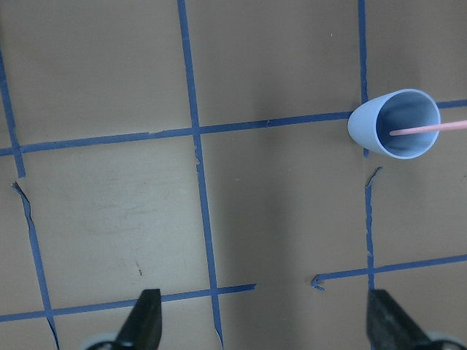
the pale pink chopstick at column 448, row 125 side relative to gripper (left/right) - right
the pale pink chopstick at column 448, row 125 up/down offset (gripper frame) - up: 9 cm
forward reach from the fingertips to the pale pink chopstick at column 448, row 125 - 22 cm
